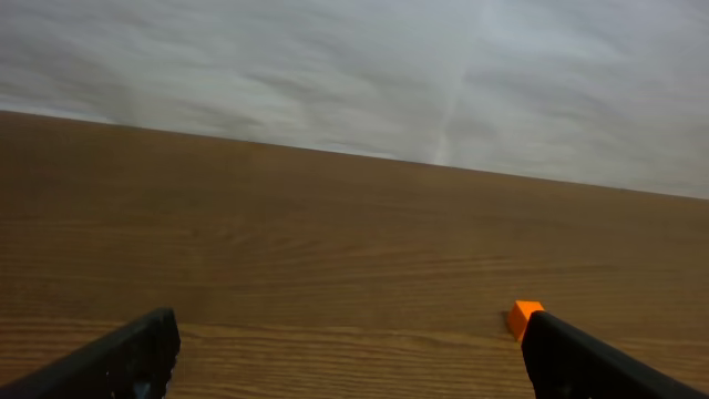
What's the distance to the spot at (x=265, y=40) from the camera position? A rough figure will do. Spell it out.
twenty inches
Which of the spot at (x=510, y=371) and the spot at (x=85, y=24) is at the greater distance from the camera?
the spot at (x=85, y=24)
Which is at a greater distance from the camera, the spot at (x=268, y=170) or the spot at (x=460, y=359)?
the spot at (x=268, y=170)
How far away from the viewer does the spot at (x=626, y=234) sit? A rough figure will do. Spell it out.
twenty-two inches
